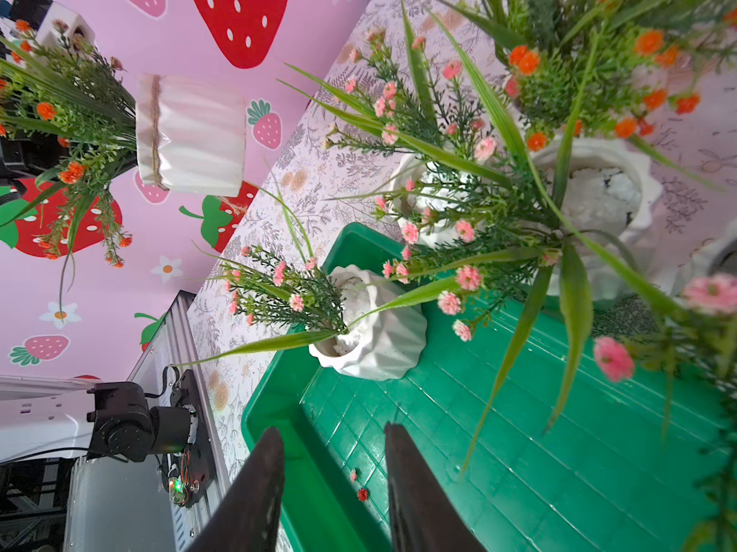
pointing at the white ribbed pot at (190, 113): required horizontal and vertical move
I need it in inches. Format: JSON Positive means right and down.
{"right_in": -3.8, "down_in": -3.3}

